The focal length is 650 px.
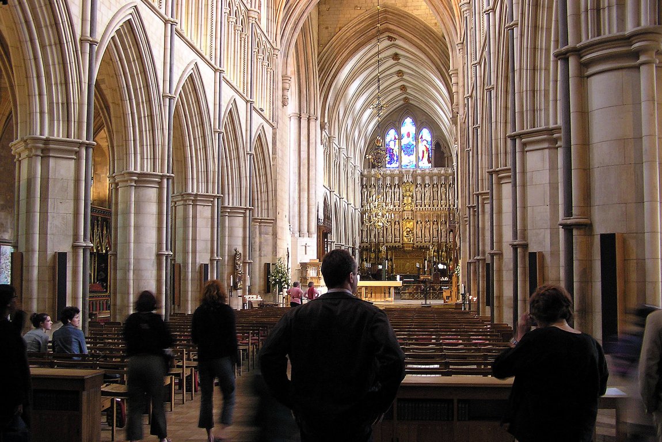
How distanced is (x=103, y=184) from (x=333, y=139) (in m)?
19.2

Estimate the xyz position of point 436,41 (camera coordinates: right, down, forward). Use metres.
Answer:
(5.99, -10.15, 36.69)

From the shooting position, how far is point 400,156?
2099 inches

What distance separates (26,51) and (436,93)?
3773cm

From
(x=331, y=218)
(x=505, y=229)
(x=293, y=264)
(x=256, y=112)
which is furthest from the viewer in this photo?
(x=331, y=218)

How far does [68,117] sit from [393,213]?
3939 cm

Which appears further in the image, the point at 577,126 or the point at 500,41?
the point at 500,41

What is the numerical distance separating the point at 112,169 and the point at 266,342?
15.1 meters

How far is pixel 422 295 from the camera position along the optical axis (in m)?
40.0

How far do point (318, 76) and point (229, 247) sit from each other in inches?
652

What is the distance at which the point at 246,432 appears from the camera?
307 cm

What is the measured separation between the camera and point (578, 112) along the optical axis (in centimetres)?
756

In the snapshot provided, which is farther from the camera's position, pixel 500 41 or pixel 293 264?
pixel 293 264

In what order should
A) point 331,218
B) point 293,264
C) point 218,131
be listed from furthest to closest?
1. point 331,218
2. point 293,264
3. point 218,131

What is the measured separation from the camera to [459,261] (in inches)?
1312

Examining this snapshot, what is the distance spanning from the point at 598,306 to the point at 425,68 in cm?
3695

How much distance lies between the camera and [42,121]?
38.3 feet

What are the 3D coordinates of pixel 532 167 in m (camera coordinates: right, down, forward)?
(3.65, -0.97, 11.73)

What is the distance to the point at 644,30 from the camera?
6.88 meters

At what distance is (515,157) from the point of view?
12.1 metres

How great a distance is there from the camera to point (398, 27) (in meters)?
37.2

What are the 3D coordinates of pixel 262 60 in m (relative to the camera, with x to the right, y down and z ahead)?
(-2.71, -6.34, 25.53)

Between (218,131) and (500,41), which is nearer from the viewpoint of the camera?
(500,41)
